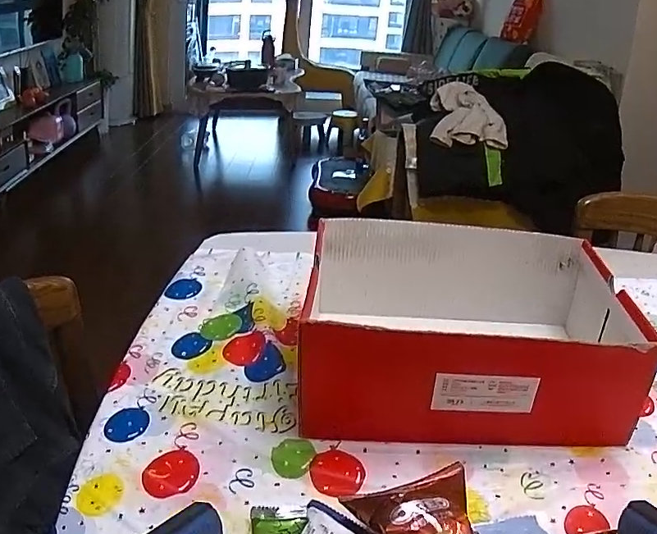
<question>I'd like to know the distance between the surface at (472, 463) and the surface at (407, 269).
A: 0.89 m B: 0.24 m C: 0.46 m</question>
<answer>B</answer>
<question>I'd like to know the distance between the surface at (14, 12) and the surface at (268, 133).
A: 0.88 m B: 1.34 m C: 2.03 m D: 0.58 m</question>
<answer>C</answer>
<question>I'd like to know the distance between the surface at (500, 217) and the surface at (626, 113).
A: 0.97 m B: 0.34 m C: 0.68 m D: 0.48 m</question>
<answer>C</answer>
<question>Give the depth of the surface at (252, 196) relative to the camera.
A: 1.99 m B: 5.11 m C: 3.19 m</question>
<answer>C</answer>
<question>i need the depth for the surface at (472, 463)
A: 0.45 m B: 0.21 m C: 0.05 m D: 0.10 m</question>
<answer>A</answer>
